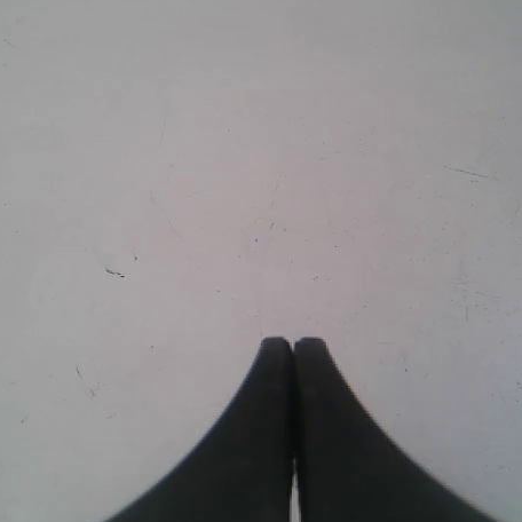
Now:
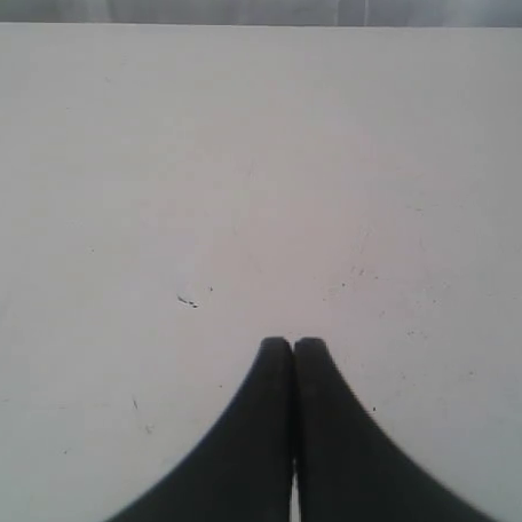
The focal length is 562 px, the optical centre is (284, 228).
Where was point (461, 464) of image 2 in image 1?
[358, 385]
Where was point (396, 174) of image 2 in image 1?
[301, 123]
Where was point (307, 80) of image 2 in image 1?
[211, 25]
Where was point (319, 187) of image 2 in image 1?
[230, 143]
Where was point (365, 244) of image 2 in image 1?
[275, 198]
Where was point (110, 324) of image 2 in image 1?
[45, 304]
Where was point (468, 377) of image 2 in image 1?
[365, 311]
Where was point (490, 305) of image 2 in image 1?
[384, 244]
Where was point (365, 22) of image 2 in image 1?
out of view
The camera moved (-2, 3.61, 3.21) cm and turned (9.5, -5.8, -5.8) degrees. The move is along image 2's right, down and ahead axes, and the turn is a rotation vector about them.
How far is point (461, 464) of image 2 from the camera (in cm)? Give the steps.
In image 1: (358, 385)
Lens distortion: small
Corrected for the turn = (358, 385) rotated by (-9.5, 5.8, 5.8) degrees = (401, 506)
Parallax in x = 401 − 461 = -60 px
Pixels from centre = 401 − 284 = 117 px
Depth = (focal length × move right − pixels from centre × move ahead) ÷ parallax = (562 × (-2) − 117 × 3.21) ÷ (-60) = (-1124 − 375.57) ÷ (-60) = -1499.57 ÷ (-60) = 25.0 cm
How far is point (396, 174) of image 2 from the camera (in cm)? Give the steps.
In image 1: (301, 123)
Lens distortion: small
Corrected for the turn = (301, 123) rotated by (-9.5, 5.8, 5.8) degrees = (363, 222)
Parallax in y = 222 − 174 = 48 px
Pixels from centre = 222 − 228 = -6 px
Depth = (focal length × move down − pixels from centre × move ahead) ÷ parallax = (562 × 3.61 − (-6) × 3.21) ÷ 48 = (2028.82 − (-19.26)) ÷ 48 = 2048.08 ÷ 48 = 42.7 cm
